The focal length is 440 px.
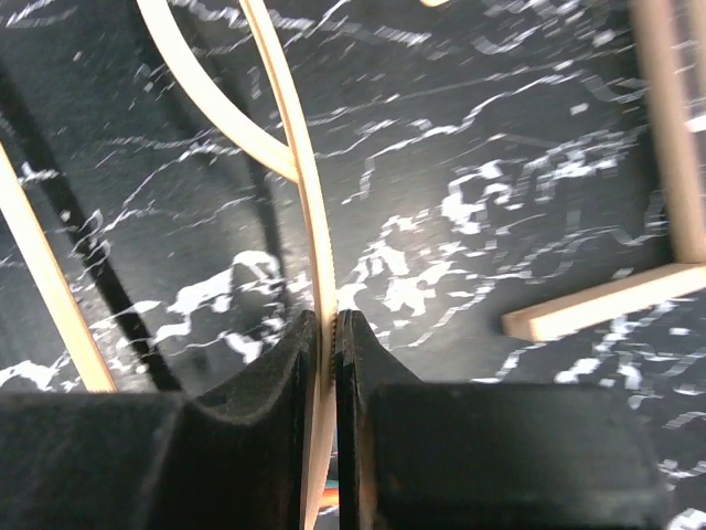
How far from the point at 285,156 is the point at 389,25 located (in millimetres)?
124

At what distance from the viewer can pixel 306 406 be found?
4.28 inches

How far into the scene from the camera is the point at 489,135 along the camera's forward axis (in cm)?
23.7

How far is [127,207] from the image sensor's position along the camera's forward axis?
0.612ft

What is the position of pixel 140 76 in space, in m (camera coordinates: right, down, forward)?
(-0.094, -0.084, 0.188)

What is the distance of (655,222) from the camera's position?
10.59 inches

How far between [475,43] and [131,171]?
188mm

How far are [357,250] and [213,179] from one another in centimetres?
7.5

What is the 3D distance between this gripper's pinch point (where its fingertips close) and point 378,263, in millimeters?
74

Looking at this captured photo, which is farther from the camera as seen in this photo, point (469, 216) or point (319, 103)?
point (469, 216)

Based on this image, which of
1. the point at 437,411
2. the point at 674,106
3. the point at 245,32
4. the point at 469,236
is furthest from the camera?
the point at 674,106

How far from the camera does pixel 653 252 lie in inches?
10.56

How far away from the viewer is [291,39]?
20.7 cm

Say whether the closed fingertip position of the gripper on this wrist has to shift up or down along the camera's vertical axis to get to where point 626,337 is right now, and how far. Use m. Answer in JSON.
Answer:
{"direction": "down", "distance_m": 0.025}

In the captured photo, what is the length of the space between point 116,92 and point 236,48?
57mm

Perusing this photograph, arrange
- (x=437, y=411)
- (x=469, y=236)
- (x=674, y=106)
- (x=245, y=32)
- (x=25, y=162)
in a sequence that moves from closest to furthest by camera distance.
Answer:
(x=437, y=411), (x=25, y=162), (x=245, y=32), (x=469, y=236), (x=674, y=106)

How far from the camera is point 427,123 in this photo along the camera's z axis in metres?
0.226

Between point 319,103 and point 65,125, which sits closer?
point 65,125

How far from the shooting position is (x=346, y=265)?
0.213 m

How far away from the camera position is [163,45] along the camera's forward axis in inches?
5.55

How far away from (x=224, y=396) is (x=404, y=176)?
0.560 feet

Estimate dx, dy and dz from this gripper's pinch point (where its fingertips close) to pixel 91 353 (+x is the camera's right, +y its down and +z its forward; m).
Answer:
(-0.087, 0.014, 0.007)

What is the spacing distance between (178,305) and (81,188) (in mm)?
63

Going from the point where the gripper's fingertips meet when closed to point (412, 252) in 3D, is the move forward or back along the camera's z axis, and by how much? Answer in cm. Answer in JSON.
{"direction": "forward", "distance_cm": 7.4}

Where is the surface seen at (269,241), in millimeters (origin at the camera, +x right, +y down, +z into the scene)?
(-39, -13, 203)

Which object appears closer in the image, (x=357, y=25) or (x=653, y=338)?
(x=357, y=25)

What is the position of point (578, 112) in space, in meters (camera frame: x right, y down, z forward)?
(0.132, -0.092, 0.253)
